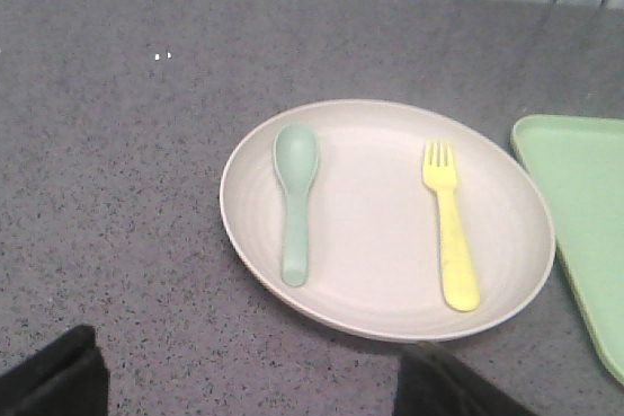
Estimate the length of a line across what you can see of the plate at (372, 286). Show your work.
True size ≈ 21.9 cm
Edges: (222, 177), (551, 265)
Size in pixels = √((551 - 222)² + (265 - 177)²) = 341 px
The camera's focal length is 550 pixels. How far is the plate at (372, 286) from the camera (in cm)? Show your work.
Distance from the camera = focal length · true size / size in pixels = 550 · 21.9 / 341 = 35.3 cm
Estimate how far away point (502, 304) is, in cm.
33.8
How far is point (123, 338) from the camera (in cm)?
32.8
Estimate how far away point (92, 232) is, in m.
0.38
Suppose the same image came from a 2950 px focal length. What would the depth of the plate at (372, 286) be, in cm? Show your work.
Distance from the camera = focal length · true size / size in pixels = 2950 · 21.9 / 341 = 189.5 cm
